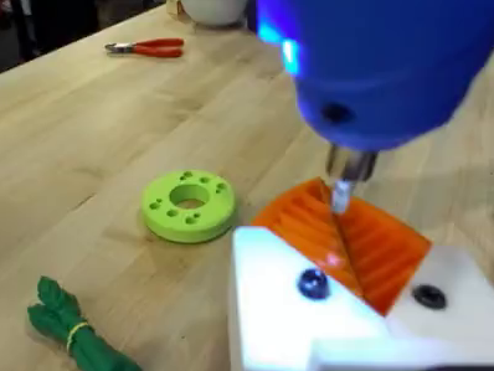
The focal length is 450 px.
<question>would the bright green disc at (184, 189) be more than 0.05 m across
Write 1 for yes and 0 for no.</question>
<answer>1</answer>
<question>How far does the bright green disc at (184, 189) lie from the point of view of this shot? [meters]</question>
<answer>0.439 m, roughly.</answer>
